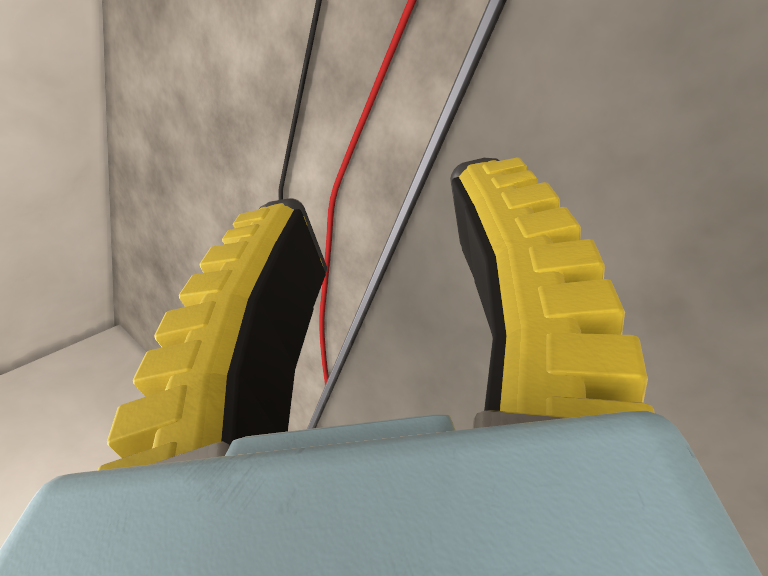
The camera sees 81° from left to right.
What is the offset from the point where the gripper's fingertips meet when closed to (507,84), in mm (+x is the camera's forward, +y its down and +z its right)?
(79, -80, 60)

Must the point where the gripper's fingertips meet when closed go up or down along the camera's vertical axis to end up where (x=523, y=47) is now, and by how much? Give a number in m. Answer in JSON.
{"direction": "up", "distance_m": 0.093}

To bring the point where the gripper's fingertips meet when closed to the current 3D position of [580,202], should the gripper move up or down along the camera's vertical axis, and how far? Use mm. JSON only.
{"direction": "up", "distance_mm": 24}

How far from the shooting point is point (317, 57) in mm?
1188

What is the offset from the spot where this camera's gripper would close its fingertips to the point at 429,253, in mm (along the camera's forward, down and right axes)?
(140, -3, 28)

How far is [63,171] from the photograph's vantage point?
184.7 cm

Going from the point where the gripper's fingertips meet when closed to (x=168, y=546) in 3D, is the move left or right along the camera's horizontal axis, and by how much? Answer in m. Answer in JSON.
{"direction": "left", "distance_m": 0.023}

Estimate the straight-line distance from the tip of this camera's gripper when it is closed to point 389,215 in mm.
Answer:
1120

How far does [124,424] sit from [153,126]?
1.923 meters

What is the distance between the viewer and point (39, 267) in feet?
6.625

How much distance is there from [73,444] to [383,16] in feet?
7.062

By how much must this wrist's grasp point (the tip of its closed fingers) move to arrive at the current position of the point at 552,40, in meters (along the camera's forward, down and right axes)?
(0.062, -0.092, 0.075)

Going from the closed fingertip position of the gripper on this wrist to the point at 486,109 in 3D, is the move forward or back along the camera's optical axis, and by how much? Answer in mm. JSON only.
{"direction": "forward", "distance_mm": 89}

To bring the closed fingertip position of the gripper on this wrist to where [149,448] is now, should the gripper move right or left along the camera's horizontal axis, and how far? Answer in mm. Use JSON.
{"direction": "left", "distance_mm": 41}

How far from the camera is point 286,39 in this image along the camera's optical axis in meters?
1.222

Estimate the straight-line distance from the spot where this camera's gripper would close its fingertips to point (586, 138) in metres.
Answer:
0.126

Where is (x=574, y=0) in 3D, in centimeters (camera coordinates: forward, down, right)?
(19.1, -12.1, 8.0)

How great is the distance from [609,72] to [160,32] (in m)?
1.711

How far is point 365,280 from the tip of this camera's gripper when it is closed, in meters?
1.246

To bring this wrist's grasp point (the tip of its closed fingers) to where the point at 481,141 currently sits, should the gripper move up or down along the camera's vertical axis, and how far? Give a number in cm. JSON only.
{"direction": "up", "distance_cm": 5.8}
